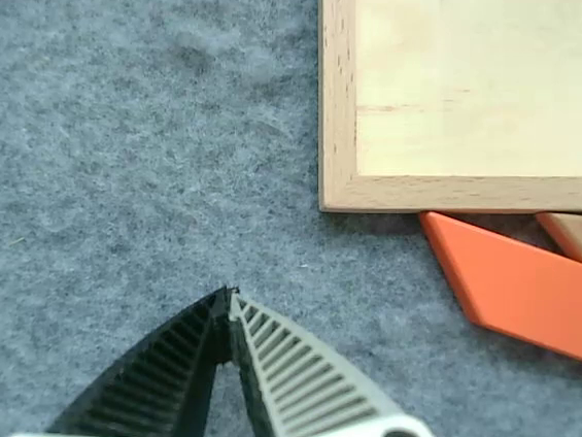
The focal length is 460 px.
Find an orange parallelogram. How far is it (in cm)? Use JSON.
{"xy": [514, 287], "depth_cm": 12.6}
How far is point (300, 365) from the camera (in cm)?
9.5
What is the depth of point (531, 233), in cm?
13.6
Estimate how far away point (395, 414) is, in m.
0.08
